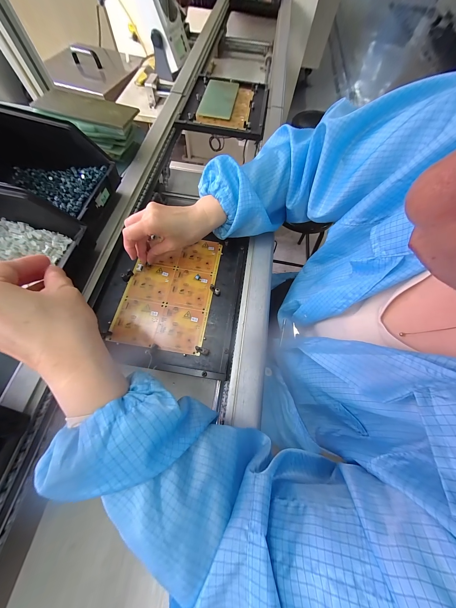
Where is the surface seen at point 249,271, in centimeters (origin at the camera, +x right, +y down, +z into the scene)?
(3.8, -5.7, 33.9)

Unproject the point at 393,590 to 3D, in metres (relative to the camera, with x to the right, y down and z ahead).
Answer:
(0.087, 0.150, 0.101)

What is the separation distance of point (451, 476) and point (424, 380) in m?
0.057

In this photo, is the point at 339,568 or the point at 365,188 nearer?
the point at 339,568

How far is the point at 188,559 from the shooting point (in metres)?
0.132

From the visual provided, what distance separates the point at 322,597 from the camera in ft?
0.378

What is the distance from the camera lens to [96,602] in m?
0.255

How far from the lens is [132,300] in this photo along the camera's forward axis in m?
0.316

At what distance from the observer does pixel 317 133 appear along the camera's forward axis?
0.250m

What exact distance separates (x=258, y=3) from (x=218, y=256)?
1546mm

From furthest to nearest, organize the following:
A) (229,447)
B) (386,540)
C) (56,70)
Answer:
(56,70)
(229,447)
(386,540)

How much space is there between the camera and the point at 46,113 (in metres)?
0.375

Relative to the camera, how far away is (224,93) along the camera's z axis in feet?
1.831

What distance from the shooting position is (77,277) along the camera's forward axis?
31.3 cm

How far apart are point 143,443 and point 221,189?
306mm

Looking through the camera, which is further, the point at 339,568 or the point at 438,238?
the point at 339,568

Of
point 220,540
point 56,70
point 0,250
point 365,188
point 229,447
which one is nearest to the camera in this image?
point 220,540

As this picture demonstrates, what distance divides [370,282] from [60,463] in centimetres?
30.1

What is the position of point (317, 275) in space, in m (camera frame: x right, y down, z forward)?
(0.152, -0.048, 0.329)

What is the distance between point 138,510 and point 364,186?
378mm

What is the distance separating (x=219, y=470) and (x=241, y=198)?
31.8 centimetres

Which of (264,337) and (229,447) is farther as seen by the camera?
(264,337)

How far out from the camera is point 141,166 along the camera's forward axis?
44.1cm
